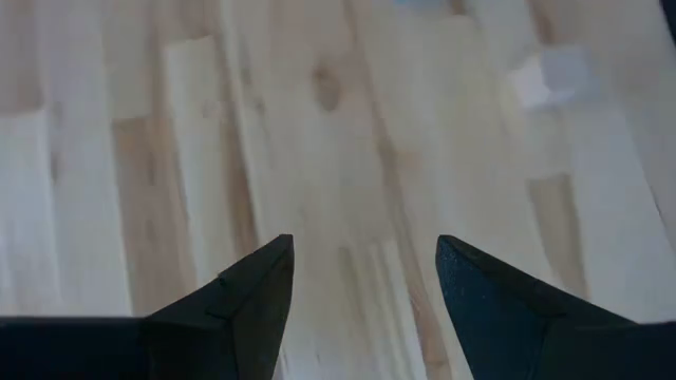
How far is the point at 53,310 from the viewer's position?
221 mm

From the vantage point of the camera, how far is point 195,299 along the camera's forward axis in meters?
0.07

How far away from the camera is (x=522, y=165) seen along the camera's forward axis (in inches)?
9.22

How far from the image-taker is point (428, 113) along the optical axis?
0.781 feet

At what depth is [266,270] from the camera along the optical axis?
0.08 m

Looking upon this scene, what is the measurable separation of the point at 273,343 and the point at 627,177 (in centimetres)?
26.6

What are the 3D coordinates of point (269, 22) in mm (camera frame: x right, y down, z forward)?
(-51, -123, 246)

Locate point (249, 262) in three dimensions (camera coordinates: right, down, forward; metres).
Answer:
(-0.022, 0.017, 0.083)

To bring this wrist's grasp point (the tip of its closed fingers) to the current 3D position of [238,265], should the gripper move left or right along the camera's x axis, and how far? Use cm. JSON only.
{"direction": "left", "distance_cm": 3.5}

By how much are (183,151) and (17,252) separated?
0.13 m

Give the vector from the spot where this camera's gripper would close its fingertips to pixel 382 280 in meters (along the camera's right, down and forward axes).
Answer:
(0.018, 0.038, 0.117)

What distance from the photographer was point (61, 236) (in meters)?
0.23

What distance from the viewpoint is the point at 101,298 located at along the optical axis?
0.22 m

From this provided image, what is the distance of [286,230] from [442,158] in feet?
0.38

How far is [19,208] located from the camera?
228 mm

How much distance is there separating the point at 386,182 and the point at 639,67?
0.20 metres

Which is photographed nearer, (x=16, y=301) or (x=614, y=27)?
(x=16, y=301)

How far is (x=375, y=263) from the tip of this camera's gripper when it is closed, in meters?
0.12

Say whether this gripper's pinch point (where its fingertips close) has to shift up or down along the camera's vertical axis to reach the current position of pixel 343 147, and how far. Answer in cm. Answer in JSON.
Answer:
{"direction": "up", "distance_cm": 5.1}

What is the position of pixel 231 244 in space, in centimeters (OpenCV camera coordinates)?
(-7.2, 3.4, 22.7)

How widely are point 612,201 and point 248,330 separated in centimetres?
26.4

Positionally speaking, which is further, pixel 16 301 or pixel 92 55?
pixel 92 55

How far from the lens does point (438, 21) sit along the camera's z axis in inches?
9.71

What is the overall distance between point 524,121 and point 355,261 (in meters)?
0.15
